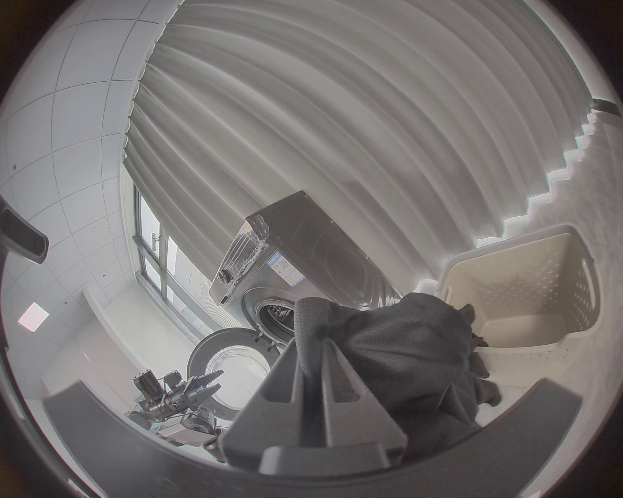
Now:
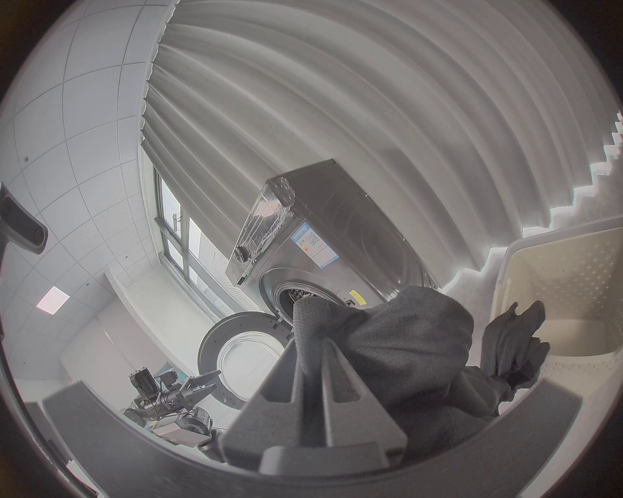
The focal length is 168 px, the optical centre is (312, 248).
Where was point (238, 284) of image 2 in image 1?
[221, 303]
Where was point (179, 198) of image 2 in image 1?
[160, 219]
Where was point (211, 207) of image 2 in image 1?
[191, 229]
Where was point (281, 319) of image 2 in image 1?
[262, 333]
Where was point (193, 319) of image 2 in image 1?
[171, 340]
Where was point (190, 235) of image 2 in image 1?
[169, 255]
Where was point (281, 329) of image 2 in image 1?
[262, 342]
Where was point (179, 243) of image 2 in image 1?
[157, 262]
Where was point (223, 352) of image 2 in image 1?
[210, 366]
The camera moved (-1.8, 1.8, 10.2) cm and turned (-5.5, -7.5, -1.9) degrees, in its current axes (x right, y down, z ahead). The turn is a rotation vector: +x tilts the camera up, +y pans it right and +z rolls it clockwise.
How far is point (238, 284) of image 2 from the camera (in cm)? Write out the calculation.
Same point in image 1: (221, 303)
Lens distortion: too large to triangulate
Depth ≈ 70.7 cm
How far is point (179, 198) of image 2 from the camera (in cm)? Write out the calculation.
Same point in image 1: (160, 219)
Lens distortion: too large to triangulate
Depth ≈ 128.3 cm
